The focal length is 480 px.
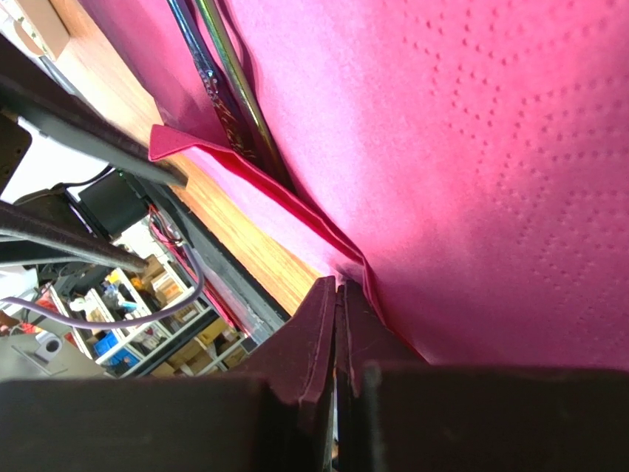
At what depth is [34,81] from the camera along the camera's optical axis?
0.542 feet

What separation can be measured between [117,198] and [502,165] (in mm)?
529

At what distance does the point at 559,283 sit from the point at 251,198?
103 mm

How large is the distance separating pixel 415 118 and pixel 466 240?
24 mm

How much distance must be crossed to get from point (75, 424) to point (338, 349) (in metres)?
0.064

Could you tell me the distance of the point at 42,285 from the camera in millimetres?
520

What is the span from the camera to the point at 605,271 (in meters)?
0.057

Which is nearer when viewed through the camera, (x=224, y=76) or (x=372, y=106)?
(x=372, y=106)

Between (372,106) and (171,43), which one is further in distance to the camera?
(171,43)

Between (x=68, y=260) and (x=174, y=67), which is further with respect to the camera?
(x=68, y=260)

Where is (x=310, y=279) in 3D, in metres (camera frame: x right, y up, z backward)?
(-0.001, -0.018, -0.201)

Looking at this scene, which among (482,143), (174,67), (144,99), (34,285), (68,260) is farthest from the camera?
(34,285)

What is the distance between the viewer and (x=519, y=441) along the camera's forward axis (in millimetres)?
30

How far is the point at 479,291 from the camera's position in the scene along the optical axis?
86 millimetres

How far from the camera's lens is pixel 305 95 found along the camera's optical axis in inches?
3.53

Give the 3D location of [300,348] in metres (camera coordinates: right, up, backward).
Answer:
(-0.002, -0.021, -0.089)

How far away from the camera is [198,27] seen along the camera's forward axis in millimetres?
105

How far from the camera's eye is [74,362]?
3.647 ft

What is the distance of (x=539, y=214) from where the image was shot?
60 millimetres

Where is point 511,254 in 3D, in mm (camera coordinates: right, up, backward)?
(30, -3, -70)

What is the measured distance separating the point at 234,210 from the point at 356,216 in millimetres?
142

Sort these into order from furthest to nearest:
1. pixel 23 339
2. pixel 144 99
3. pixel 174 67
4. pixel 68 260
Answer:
pixel 23 339 → pixel 144 99 → pixel 68 260 → pixel 174 67

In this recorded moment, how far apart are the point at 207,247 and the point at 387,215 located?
39.0cm
